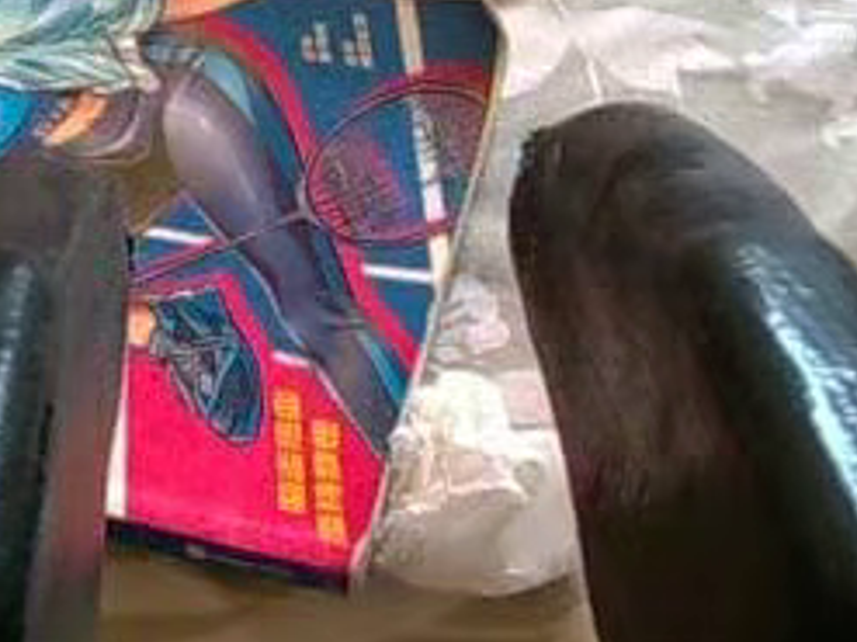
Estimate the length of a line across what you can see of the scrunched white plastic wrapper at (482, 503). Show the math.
True size ≈ 4.6 cm
Edge pixels: (469, 591), (501, 385)
Size in pixels = √((501 − 469)² + (591 − 385)²) = 208 px
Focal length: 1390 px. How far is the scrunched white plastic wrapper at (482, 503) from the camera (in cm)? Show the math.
Depth = focal length × true size ÷ size in pixels = 1390 × 4.6 ÷ 208 = 30.7 cm
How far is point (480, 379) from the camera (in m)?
0.303
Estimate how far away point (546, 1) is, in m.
0.370
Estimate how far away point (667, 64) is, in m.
0.358
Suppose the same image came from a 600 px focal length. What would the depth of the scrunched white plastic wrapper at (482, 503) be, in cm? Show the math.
Depth = focal length × true size ÷ size in pixels = 600 × 4.6 ÷ 208 = 13.3 cm
